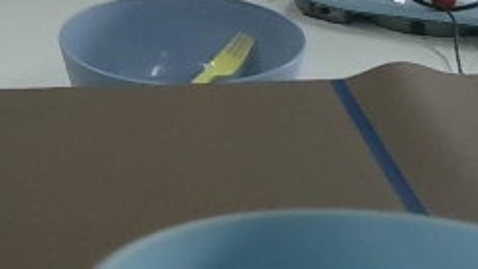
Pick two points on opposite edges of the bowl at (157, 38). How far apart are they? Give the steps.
Actual size ≈ 19.5 cm
Opposite edges: (60, 39), (305, 39)
Apparent size = 305 - 60 = 245 px
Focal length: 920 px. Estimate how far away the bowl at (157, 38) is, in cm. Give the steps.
Distance from the camera = focal length · actual size / apparent size = 920 · 19.5 / 245 = 73.2 cm
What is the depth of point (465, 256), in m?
0.166
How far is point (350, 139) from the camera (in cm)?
57.2
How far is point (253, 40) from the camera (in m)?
0.796
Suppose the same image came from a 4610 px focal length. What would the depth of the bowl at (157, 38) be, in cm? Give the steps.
Distance from the camera = focal length · actual size / apparent size = 4610 · 19.5 / 245 = 366.9 cm
